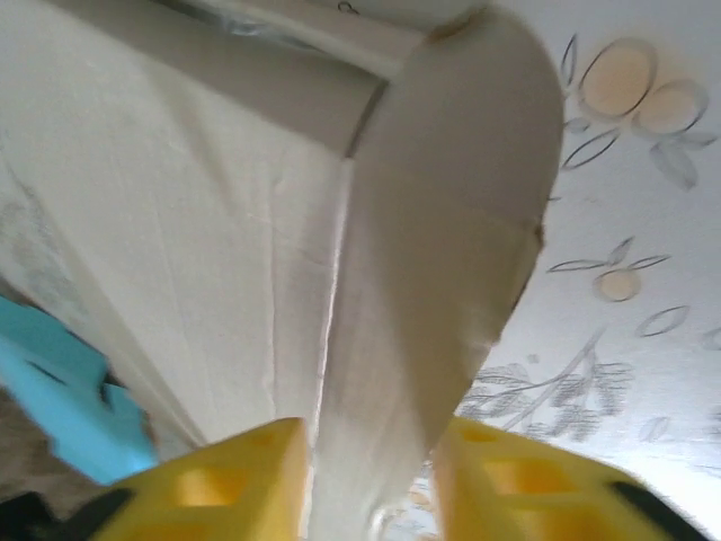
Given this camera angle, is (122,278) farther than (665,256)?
Yes

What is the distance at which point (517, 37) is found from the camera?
8.0 cm

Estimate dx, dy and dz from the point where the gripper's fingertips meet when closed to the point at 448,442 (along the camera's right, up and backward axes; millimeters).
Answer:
(14, 6, 17)

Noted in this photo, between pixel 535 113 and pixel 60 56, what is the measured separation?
0.513 feet

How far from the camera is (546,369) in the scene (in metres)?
0.12

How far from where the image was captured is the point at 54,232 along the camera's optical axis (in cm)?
24.0

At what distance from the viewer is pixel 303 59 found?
100mm

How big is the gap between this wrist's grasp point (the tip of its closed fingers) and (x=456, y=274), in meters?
0.04

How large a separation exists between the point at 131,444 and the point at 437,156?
1.311 ft

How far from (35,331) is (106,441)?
0.13 m

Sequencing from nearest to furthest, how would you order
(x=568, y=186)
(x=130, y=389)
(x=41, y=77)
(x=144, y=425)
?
(x=568, y=186)
(x=41, y=77)
(x=130, y=389)
(x=144, y=425)

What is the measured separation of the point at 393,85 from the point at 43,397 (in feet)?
1.51

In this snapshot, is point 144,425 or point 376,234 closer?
point 376,234

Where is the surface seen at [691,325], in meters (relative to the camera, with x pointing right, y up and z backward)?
(0.069, -0.012, -0.092)

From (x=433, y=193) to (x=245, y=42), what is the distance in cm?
6.1

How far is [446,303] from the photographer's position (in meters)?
0.10

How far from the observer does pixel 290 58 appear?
10.2 cm

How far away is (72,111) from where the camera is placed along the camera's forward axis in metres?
0.16

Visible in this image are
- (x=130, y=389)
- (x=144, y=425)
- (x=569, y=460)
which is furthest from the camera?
(x=144, y=425)

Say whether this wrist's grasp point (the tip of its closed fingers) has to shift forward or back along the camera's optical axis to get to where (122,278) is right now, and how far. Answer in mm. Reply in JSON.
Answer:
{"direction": "forward", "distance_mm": 127}

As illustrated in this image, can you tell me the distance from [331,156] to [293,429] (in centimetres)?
5.5

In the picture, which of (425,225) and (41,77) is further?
(41,77)

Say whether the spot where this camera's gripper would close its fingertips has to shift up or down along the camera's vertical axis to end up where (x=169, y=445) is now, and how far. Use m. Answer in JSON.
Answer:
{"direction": "down", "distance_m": 0.107}

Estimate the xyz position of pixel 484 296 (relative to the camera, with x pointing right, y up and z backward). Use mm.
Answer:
(27, -6, -96)

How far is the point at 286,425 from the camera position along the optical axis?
0.278 ft

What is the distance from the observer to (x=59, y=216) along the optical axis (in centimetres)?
22.4

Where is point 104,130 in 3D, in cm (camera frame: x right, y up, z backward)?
(-9.4, 5.0, -15.7)
